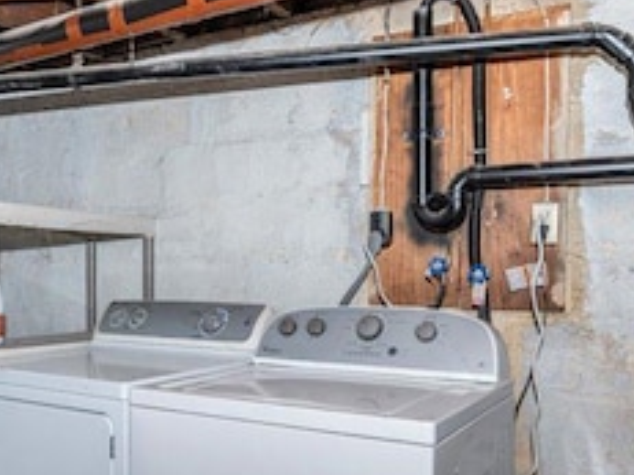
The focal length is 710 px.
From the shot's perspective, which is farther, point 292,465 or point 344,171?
point 344,171

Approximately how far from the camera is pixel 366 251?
2418 millimetres

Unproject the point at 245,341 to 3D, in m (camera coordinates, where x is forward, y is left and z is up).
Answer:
(2.10, 0.23, -0.32)

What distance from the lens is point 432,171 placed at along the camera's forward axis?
7.64 feet

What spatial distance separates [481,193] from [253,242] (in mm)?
853

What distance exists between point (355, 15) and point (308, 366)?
1294mm

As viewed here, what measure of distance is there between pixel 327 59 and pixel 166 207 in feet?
3.50

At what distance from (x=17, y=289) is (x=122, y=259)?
0.71m

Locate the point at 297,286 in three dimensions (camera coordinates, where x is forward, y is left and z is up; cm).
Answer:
(255, 9, -19)

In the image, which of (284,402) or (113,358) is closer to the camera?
(284,402)

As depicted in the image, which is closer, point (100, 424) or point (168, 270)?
point (100, 424)

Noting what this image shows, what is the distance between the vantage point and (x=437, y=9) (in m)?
2.40

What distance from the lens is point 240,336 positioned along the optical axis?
6.95 feet

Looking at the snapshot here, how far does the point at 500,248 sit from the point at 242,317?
82 centimetres

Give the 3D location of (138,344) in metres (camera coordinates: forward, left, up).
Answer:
(2.30, 0.61, -0.36)

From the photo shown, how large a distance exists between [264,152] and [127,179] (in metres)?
0.69

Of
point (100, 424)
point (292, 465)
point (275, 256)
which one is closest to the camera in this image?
point (292, 465)

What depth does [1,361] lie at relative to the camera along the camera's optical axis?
2.00 meters

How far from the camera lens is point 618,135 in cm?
213

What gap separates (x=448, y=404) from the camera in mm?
1460

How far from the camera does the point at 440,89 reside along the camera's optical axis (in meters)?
2.36

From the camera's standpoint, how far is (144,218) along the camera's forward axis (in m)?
2.80

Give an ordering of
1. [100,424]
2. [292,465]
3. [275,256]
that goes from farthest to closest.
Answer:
[275,256] > [100,424] > [292,465]
